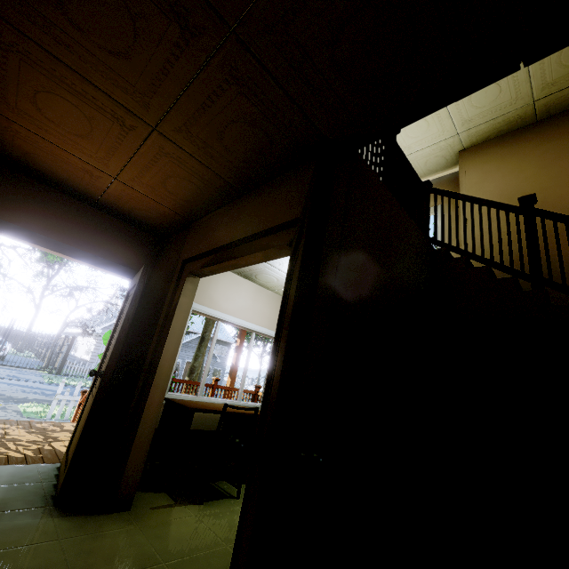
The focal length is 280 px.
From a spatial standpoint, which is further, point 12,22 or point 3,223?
point 3,223

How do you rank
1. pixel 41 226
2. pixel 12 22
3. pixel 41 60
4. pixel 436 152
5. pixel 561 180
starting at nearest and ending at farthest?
1. pixel 12 22
2. pixel 41 60
3. pixel 41 226
4. pixel 561 180
5. pixel 436 152

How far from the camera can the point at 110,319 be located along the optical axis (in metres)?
24.7

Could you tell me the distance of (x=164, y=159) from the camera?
2420mm

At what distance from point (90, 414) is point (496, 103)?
21.6ft

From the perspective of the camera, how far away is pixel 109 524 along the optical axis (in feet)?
7.04

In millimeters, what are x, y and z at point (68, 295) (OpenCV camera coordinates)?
(-16009, 825, 21125)

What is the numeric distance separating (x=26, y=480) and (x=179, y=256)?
2.48 metres

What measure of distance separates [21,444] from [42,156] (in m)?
3.28

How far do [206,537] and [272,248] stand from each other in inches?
90.3

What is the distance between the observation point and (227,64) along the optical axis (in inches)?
62.3

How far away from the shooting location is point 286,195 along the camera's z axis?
214 centimetres

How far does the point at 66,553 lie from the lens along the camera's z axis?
1.76m

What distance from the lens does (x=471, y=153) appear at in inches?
200

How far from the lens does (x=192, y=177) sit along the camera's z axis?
8.46ft

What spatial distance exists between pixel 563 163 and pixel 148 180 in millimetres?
5499

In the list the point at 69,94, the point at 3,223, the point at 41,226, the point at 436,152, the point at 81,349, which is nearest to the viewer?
the point at 69,94

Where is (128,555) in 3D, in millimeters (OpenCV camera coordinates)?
(-1014, 1760, 1850)

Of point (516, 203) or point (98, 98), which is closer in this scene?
point (98, 98)

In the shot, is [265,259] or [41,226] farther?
[41,226]

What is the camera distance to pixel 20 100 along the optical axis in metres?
2.10

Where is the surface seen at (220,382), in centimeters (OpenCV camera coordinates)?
(-877, 1337, 3872)

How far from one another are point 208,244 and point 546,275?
429 cm
